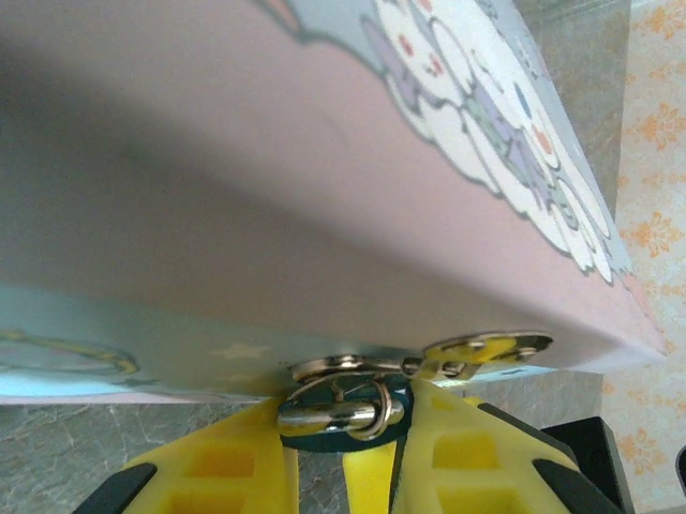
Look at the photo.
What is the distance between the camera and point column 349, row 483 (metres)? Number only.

0.114

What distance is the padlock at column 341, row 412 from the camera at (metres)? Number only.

0.072

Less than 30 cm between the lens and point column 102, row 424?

yes

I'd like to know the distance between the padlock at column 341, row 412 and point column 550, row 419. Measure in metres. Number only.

0.403

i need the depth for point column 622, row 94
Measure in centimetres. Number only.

51.8

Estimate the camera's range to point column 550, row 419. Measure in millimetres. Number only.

397

